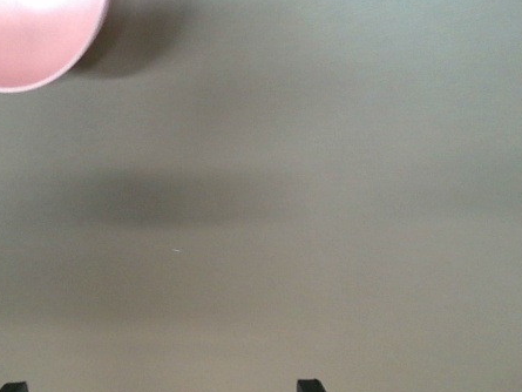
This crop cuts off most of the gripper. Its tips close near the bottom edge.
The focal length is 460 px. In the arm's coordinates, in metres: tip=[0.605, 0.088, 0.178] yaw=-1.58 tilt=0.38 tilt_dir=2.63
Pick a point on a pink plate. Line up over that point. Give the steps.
Pink plate: at (2, 13)
Spot straight below the gripper: (226, 193)
Error right in the picture ≈ -0.146 m
Error up in the picture ≈ 0.121 m
Picture right, in the arm's axes = (cos(yaw), sin(yaw)) = (cos(-1.58), sin(-1.58)) = (-0.009, -1.000)
Picture up, in the arm's axes = (-sin(yaw), cos(yaw)) = (1.000, -0.009)
Move = error right * picture right + error up * picture up = -0.146 * (-0.009, -1.000) + 0.121 * (1.000, -0.009) = (0.122, 0.145) m
Goal = tip + move = (0.605, 0.088) + (0.122, 0.145) = (0.727, 0.233) m
Distance to move = sqrt(0.122^2 + 0.145^2) = 0.189 m
Already lined up (within 0.02 m)? 0.189 >= 0.02, so no
